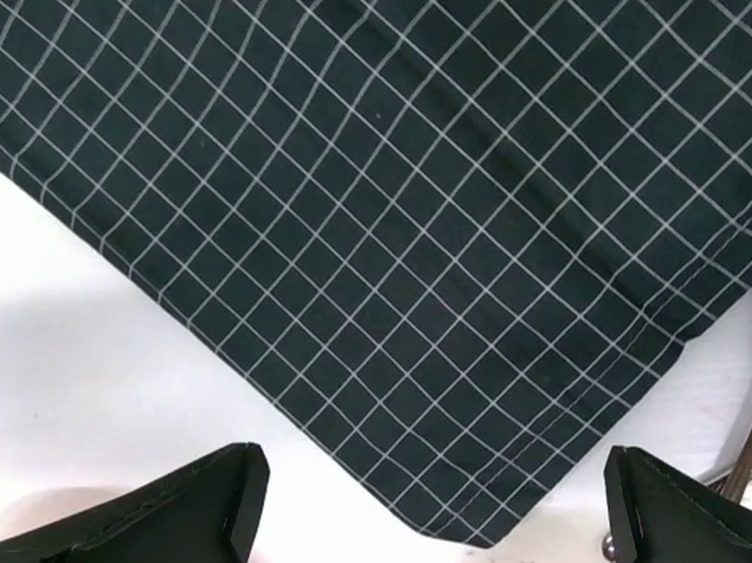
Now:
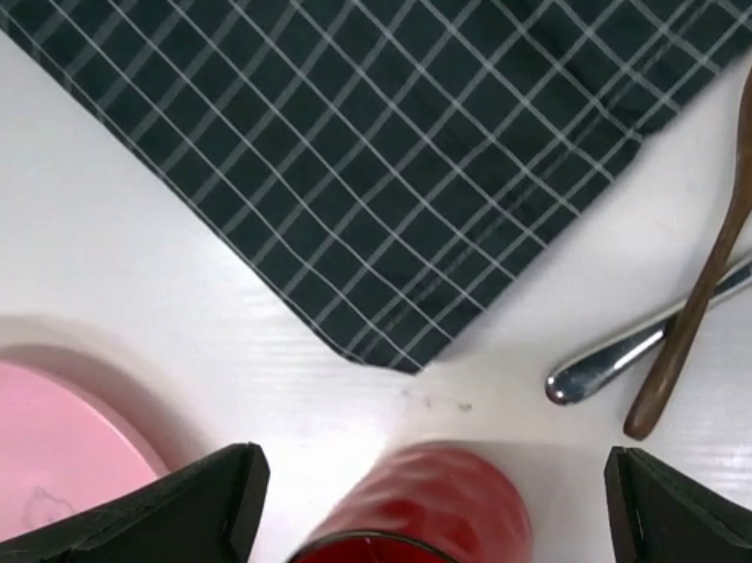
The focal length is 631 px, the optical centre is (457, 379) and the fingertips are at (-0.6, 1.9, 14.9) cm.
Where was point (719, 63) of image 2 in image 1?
[748, 282]
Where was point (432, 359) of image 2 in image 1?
[504, 536]
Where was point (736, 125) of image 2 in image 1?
out of view
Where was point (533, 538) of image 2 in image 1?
out of view
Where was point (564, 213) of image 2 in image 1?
[617, 407]
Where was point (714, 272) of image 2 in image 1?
out of view
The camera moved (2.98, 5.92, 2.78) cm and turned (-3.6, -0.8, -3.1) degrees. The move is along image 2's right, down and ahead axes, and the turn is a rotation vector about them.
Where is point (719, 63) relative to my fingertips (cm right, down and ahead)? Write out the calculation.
In image 1: (748, 282)
Lens distortion: small
With the camera's turn undone = (748, 282) rotated by (3.6, 0.8, 3.1) degrees = (768, 257)
Shift in y = 257 − 63 = 194 px
Pixels from centre = 257 − 379 = -122 px
Depth = (focal length × move down − pixels from centre × move ahead) / shift = (631 × 5.92 − (-122) × 2.78) / 194 = (3735.52 − (-339.16)) / 194 = 4074.68 / 194 = 21.0 cm
Right of the camera ≈ 8.8 cm
Down from the camera ≈ -10.7 cm
From the fingertips = (right, down, depth) − fingertips = (8.8, -10.7, 21.0) − (-0.6, 1.9, 14.9) = (9.4, -12.6, 6.1) cm
Between the fingers? no
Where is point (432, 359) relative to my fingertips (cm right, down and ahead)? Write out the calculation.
In image 1: (504, 536)
Lens distortion: small
With the camera's turn undone = (504, 536) rotated by (3.6, 0.8, 3.1) degrees = (505, 497)
Shift in y = 497 − 359 = 138 px
Pixels from centre = 497 − 379 = 118 px
Depth = (focal length × move down − pixels from centre × move ahead) / shift = (631 × 5.92 − 118 × 2.78) / 138 = (3735.52 − 328.04) / 138 = 3407.48 / 138 = 24.7 cm
Right of the camera = (x − centre x) × depth / focal length = (432 − 457) × 24.7 / 631 = -1.0 cm
Down from the camera = (y − centre y) × depth / focal length = (359 − 379) × 24.7 / 631 = -0.8 cm
From the fingertips = (right, down, depth) − fingertips = (-1.0, -0.8, 24.7) − (-0.6, 1.9, 14.9) = (-0.4, -2.7, 9.8) cm
Between the fingers? no
